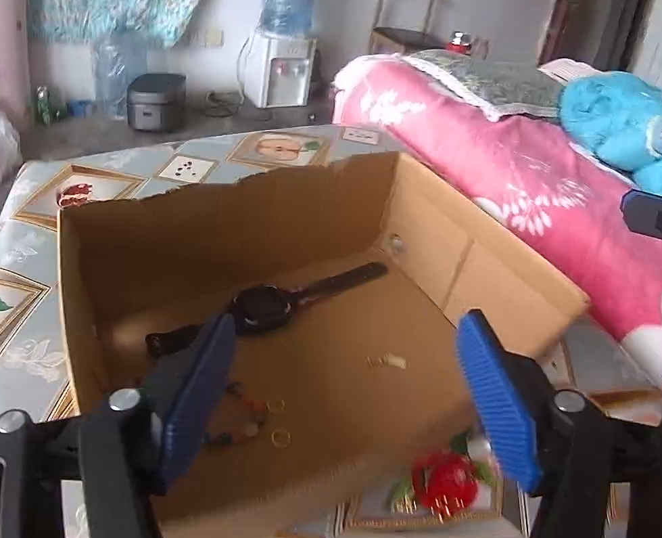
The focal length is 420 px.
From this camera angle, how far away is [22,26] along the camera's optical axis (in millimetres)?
1161

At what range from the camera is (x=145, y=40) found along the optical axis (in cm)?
154.3

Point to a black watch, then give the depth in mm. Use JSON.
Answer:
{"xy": [267, 306], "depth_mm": 336}

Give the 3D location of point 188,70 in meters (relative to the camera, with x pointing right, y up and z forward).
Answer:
(-0.722, 0.965, 1.812)

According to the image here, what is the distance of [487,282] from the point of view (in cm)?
32.1

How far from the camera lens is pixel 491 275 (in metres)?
0.314

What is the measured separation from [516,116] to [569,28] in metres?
2.613

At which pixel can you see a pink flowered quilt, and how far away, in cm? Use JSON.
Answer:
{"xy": [578, 195], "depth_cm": 54.0}

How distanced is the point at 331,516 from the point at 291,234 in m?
0.233

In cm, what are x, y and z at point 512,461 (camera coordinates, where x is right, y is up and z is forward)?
(3.6, -4.0, 7.2)

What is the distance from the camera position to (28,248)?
35.0cm

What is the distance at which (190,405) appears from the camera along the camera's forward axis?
0.082 metres

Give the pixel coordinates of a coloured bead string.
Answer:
(243, 434)

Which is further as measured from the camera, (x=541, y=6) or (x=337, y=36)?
(x=541, y=6)

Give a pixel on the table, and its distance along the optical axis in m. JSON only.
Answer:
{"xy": [3, 303], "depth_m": 0.293}

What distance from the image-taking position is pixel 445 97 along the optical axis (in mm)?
752

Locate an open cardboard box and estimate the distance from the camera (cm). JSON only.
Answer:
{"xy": [510, 276], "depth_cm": 29.8}

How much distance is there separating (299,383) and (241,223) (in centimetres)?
13.3

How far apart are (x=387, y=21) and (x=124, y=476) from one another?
2.409 m

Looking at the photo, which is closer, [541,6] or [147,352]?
[147,352]

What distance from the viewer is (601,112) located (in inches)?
31.64
